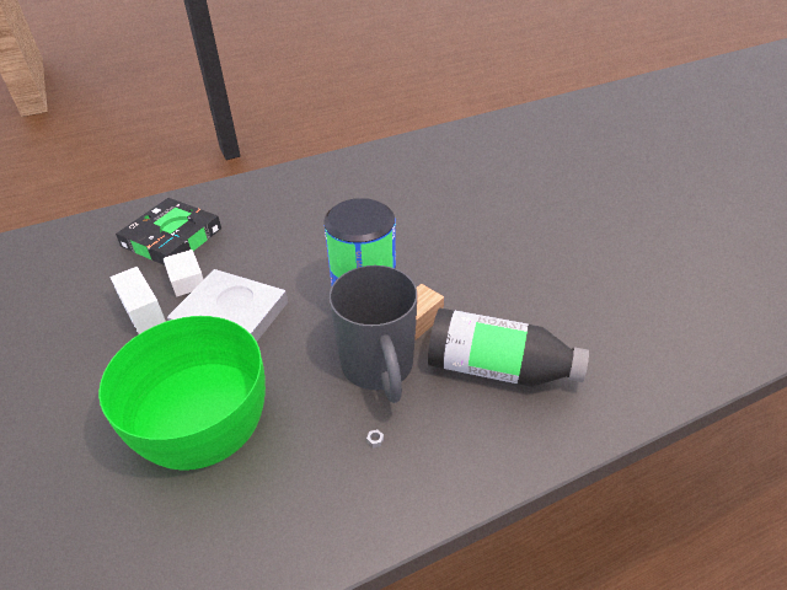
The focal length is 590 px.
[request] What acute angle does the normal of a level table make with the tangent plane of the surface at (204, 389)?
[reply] 90°
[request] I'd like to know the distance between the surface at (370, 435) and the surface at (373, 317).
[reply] 0.12 metres
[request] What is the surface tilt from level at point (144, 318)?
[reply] 90°
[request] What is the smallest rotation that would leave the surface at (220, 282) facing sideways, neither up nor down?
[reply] 90°
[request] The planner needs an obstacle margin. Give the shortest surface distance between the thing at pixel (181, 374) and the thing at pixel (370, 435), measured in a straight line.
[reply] 0.09 metres
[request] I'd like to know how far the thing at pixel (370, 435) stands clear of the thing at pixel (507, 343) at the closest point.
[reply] 0.08 metres
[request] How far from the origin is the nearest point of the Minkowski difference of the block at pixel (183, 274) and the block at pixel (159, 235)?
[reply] 0.01 metres
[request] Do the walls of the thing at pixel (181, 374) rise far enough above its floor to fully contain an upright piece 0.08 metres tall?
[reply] No
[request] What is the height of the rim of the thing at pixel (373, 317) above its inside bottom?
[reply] 0.09 metres
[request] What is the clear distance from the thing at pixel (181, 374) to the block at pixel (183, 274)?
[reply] 0.10 metres
